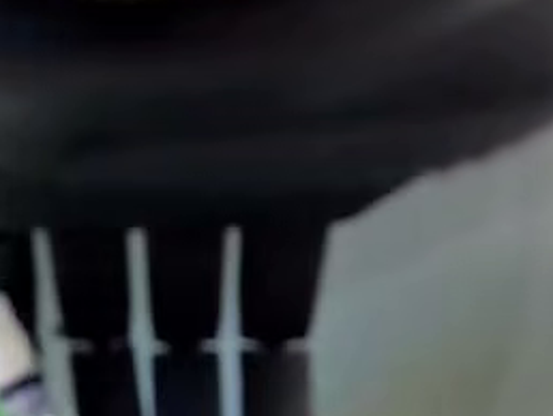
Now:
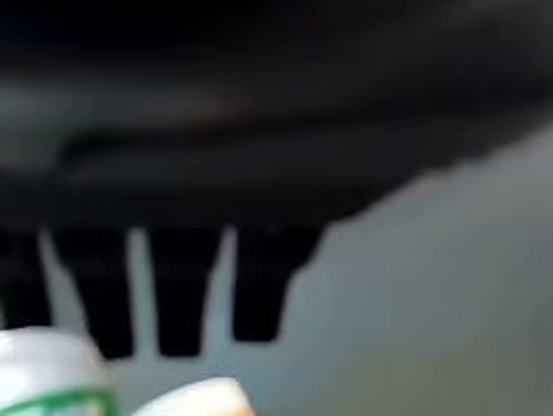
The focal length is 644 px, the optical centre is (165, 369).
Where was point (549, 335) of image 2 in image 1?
[481, 398]
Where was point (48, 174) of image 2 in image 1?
on the gripper
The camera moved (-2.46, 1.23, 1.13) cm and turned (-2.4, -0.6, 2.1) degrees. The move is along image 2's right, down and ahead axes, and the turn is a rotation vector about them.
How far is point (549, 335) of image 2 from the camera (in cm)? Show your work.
In image 1: (481, 398)
Lens distortion: small
Corrected for the turn = (481, 398) rotated by (2.4, 0.6, -2.1) degrees = (490, 359)
Parallax in x = 490 - 549 = -59 px
Pixels from centre = 490 - 165 = 325 px
Depth = (focal length * move right - pixels from centre * move ahead) / parallax = (644 * (-2.46) - 325 * 1.13) / (-59) = (-1584.24 - 367.25) / (-59) = -1951.49 / (-59) = 33.1 cm
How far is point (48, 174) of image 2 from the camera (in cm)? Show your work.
In image 1: it moves with the camera, so can't triangulate
Depth by eye ≈ 6.3 cm
